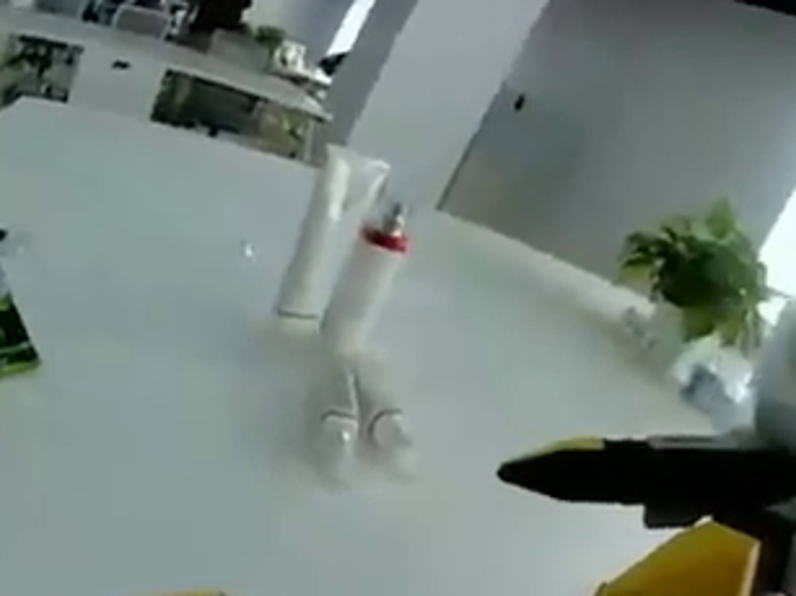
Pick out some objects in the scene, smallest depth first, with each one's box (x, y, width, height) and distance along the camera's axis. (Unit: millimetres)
1. white squeeze tube: [275, 148, 114, 171], 433 mm
2. white bottle: [322, 202, 88, 153], 494 mm
3. green potted plant: [620, 202, 153, 161], 1023 mm

